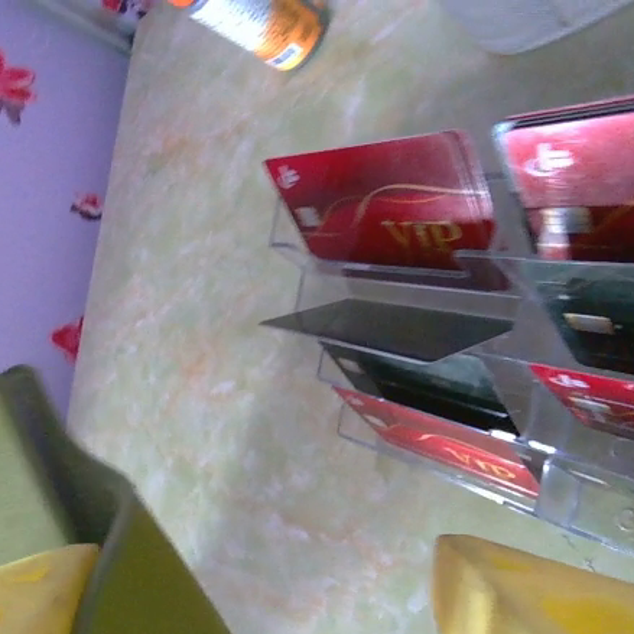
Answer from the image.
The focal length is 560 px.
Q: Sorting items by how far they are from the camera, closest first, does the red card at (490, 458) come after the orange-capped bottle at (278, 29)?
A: no
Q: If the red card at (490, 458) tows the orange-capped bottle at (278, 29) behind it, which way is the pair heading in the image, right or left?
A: right
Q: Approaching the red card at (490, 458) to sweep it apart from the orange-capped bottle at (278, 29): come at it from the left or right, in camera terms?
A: left
